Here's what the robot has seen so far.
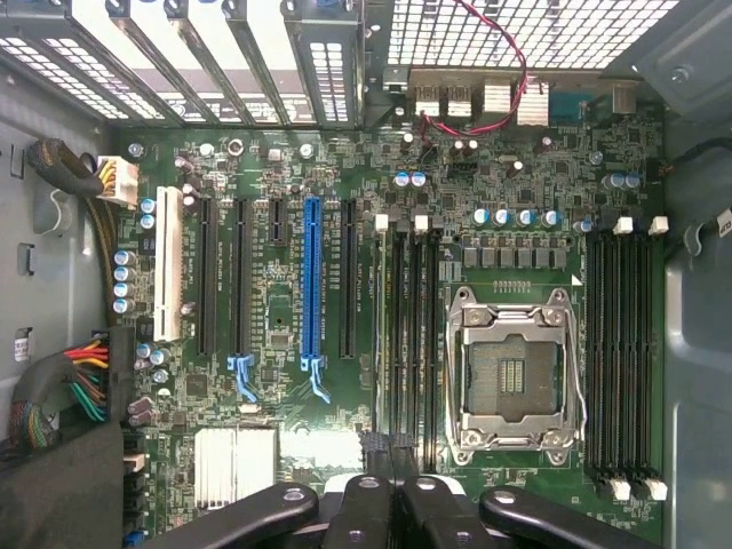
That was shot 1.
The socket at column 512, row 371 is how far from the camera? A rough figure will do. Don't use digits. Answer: two hundred sixty-three millimetres
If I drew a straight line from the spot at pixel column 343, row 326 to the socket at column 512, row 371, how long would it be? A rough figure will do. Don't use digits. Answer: one hundred two millimetres
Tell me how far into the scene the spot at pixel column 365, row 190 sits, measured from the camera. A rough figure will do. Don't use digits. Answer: two hundred sixty-seven millimetres
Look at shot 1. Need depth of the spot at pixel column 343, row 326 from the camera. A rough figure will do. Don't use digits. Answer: two hundred sixty-three millimetres
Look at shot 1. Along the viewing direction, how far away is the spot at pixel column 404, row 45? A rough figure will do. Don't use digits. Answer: two hundred ten millimetres
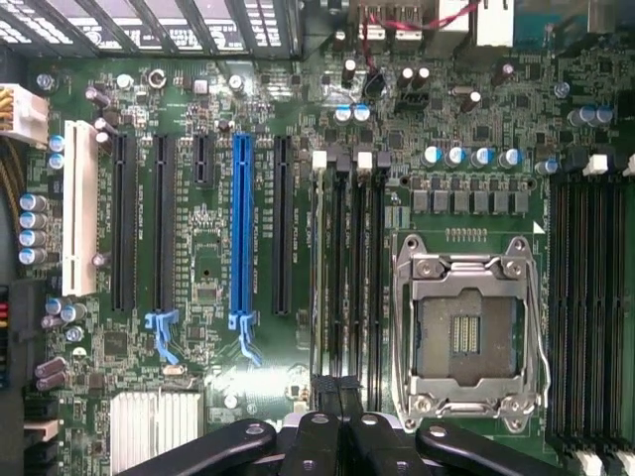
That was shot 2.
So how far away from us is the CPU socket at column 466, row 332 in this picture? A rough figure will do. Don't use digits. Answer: two hundred four millimetres
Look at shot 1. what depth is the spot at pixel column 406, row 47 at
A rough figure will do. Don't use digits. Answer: two hundred twelve millimetres
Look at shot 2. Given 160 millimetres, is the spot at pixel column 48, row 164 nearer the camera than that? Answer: no
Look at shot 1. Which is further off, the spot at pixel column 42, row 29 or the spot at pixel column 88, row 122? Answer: the spot at pixel column 88, row 122
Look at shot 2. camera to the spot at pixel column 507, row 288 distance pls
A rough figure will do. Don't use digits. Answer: one hundred ninety-nine millimetres
